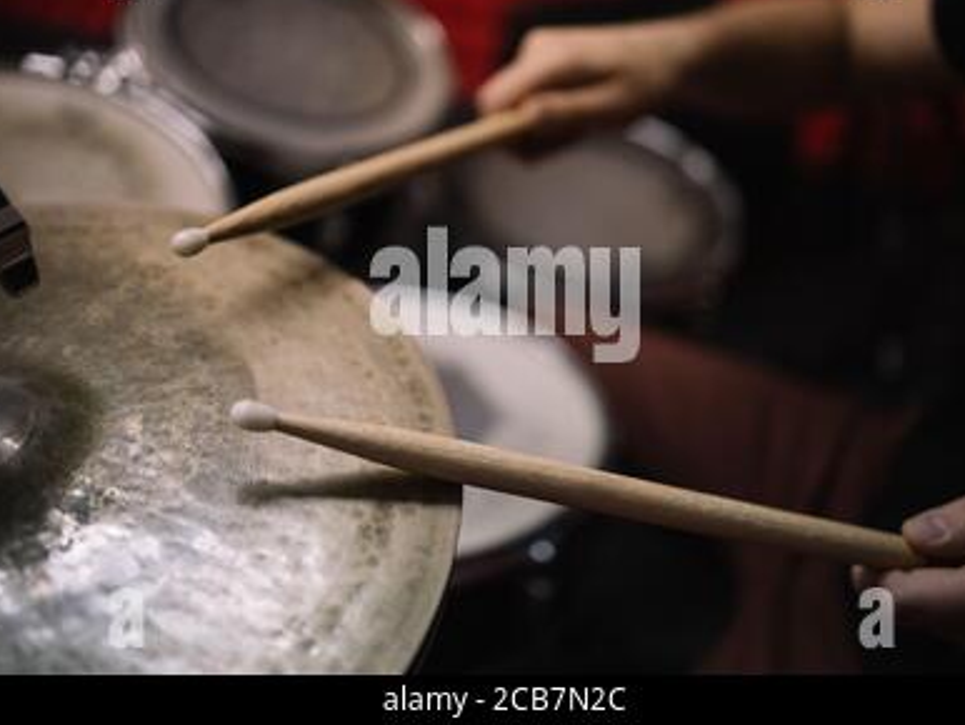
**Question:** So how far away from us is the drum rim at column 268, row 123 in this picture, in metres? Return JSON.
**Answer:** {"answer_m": 1.435}

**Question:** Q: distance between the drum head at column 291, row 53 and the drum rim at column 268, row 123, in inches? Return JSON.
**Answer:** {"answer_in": 5.2}

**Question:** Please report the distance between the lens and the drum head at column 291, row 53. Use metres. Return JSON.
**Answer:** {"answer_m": 1.542}

